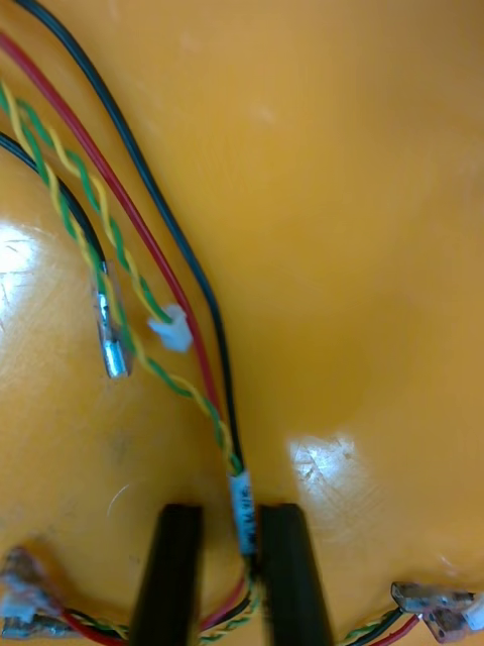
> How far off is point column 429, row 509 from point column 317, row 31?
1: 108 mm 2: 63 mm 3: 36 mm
1
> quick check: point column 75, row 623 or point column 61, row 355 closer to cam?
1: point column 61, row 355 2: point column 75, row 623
1
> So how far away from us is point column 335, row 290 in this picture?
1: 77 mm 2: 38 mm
1
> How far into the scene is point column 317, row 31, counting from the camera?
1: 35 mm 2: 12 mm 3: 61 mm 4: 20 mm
3
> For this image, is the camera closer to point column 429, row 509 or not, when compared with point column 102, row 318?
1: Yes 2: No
2
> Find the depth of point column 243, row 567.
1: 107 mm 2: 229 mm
1
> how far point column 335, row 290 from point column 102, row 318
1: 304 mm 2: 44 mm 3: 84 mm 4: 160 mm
2
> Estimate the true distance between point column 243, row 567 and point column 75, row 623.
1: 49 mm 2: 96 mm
1
